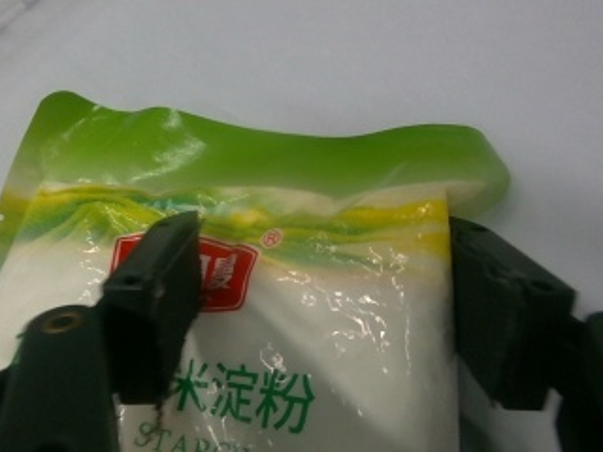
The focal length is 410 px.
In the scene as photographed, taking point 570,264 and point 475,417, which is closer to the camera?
point 475,417

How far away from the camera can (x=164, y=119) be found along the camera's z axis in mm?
137

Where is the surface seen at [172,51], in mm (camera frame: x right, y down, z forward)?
(-56, -76, 174)

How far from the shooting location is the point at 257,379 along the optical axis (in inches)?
2.80

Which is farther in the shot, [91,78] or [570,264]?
[91,78]

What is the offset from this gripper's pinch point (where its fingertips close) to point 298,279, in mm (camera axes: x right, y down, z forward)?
(-2, 4, -34)

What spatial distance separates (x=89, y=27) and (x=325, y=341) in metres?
0.199

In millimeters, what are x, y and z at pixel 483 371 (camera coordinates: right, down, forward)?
(32, 26, 75)

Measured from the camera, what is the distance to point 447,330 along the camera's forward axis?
0.079 m

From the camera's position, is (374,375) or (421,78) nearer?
(374,375)

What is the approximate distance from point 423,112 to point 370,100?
1.9 centimetres

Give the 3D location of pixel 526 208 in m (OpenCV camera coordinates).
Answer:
(0.064, -0.005, 0.121)

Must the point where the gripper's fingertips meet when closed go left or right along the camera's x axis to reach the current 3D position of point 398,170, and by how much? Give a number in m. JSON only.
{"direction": "right", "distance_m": 0.025}

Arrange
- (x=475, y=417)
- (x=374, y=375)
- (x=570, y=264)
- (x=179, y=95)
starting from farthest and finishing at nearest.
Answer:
1. (x=179, y=95)
2. (x=570, y=264)
3. (x=475, y=417)
4. (x=374, y=375)

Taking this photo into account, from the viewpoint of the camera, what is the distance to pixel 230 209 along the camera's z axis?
3.62 inches

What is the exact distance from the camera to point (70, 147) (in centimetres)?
13.4

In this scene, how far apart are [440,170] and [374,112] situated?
4.1 cm

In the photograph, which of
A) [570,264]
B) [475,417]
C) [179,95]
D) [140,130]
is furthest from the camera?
[179,95]

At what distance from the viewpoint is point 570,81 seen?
138 mm

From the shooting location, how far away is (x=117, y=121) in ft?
0.454

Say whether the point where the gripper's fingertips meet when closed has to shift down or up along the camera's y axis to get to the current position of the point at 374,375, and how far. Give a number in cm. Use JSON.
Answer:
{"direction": "down", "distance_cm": 1.9}

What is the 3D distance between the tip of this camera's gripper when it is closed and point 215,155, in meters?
0.046

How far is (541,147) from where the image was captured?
0.129m

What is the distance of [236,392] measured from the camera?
0.071m

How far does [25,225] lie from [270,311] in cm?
7.2

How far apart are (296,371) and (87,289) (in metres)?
0.048

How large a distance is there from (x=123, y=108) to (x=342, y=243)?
0.413 ft
